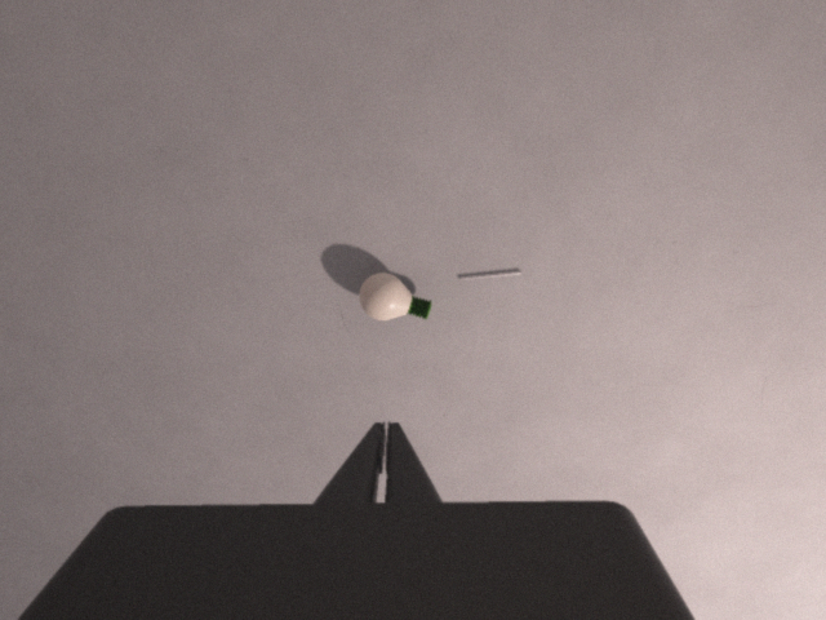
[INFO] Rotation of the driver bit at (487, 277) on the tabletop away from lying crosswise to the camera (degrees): 7
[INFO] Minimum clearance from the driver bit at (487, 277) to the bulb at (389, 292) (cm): 2.5
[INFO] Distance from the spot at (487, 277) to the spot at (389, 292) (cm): 6.9
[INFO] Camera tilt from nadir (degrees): 27
